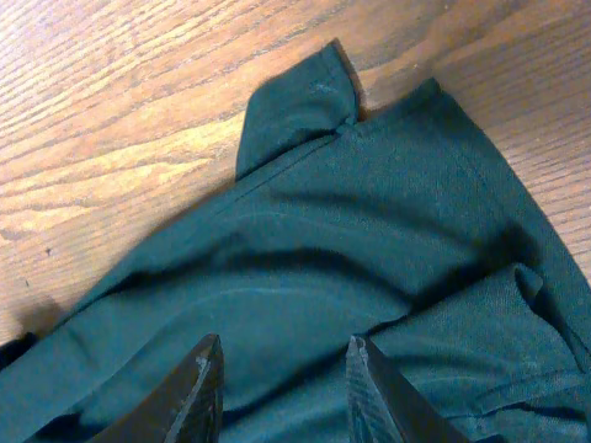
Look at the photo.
Operator: lateral offset of the dark fabric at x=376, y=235 from the gripper fingers? Answer in a sentence.
Robot: Measured sideways from the fingers, the position of the dark fabric is 4.7 cm to the right.
Operator: Suppose you drive the end effector forward by 27 cm. Would you still come up short of the dark fabric? Write 1 for yes and 0 for no.
Robot: 0
